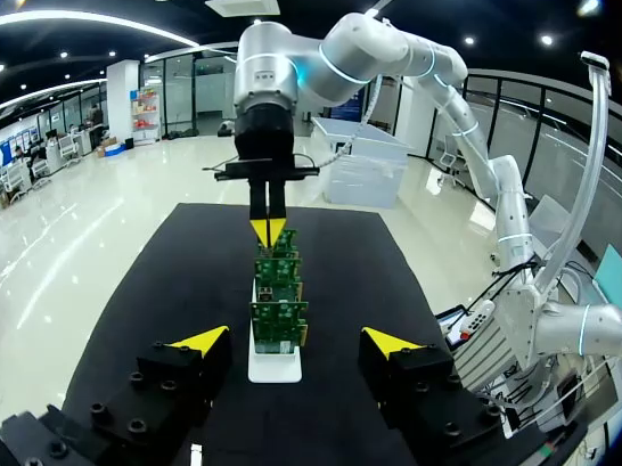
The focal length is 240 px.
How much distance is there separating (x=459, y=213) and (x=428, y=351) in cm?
350.5

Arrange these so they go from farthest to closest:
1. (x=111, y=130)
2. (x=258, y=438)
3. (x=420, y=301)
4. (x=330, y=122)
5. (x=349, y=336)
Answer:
(x=111, y=130), (x=330, y=122), (x=420, y=301), (x=349, y=336), (x=258, y=438)

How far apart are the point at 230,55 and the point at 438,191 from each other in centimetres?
523.7

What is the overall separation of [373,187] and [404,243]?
2.432ft

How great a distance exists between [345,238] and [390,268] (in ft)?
0.505

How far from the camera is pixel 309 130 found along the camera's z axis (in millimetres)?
4959

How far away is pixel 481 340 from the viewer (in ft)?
1.846

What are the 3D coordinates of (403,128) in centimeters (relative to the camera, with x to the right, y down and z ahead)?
(213.8, -241.2, 484.6)

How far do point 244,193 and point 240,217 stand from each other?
202.5cm

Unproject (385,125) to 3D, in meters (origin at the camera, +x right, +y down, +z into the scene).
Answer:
(1.798, -2.572, 5.159)

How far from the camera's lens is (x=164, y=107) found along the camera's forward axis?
4.456 m

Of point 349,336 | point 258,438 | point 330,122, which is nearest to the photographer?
point 258,438

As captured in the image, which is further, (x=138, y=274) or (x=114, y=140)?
(x=114, y=140)

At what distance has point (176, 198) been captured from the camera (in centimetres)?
238.2

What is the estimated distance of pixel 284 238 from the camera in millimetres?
375

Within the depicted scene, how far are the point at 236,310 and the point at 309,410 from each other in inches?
8.84

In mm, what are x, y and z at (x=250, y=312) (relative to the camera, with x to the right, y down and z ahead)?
(-111, 146, 412)

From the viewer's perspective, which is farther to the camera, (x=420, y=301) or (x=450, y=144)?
(x=450, y=144)

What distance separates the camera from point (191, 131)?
4874 mm

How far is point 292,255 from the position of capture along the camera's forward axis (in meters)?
0.341

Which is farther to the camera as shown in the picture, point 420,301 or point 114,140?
point 114,140

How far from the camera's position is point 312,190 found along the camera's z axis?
278.5cm

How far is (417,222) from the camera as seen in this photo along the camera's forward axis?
8.020ft
